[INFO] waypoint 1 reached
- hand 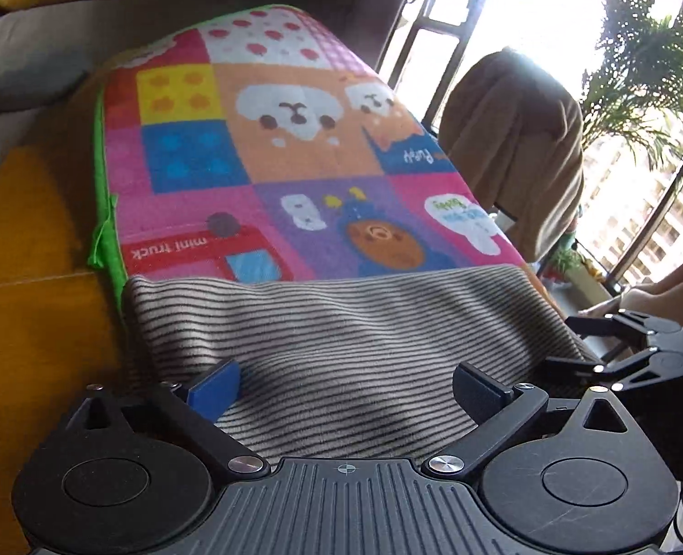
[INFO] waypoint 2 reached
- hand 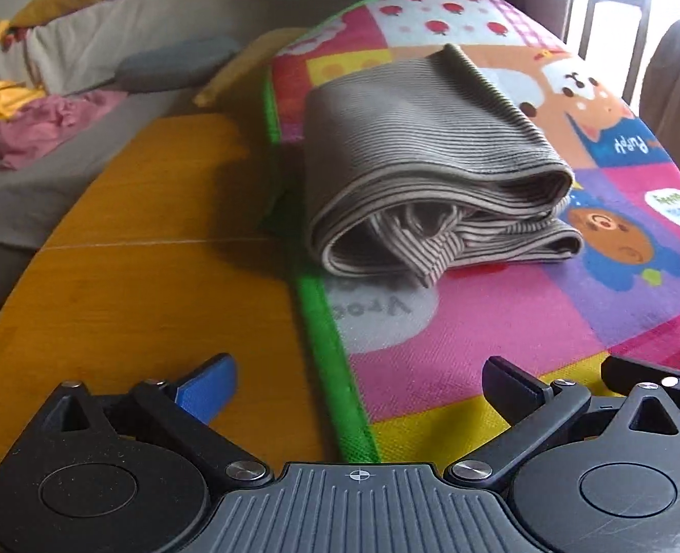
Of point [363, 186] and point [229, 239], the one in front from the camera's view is point [363, 186].
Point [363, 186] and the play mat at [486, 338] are 3.7 inches apart.
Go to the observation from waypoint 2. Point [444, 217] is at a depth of 7.0 inches.
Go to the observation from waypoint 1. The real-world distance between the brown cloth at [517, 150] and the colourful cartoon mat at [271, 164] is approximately 38.0 inches.
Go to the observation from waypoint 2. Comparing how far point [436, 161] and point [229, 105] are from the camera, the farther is point [229, 105].
